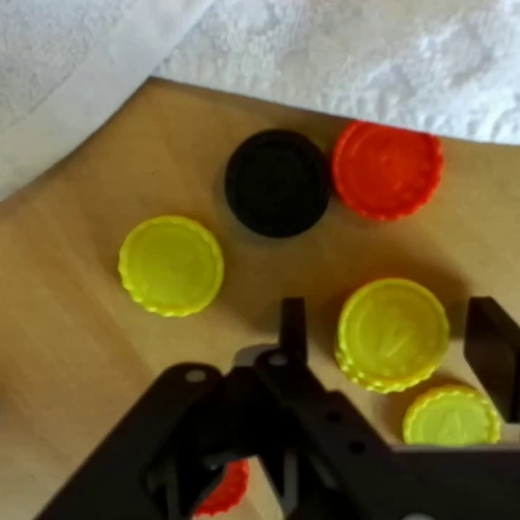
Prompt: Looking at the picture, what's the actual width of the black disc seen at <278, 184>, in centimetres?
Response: Roughly 3 centimetres.

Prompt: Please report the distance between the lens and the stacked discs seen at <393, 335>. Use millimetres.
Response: Maybe 154 millimetres.

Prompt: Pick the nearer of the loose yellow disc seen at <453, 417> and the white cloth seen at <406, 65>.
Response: The white cloth is in front.

